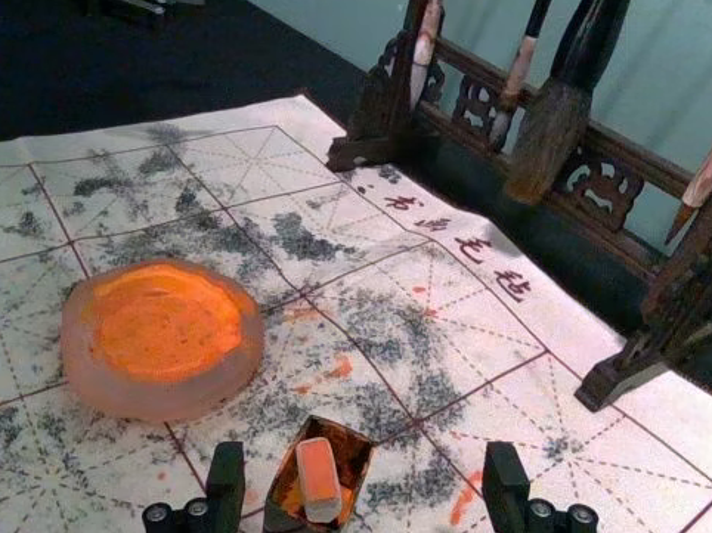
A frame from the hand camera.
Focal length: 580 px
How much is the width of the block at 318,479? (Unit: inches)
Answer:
0.4 inches
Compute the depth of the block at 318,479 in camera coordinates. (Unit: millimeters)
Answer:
163 millimeters
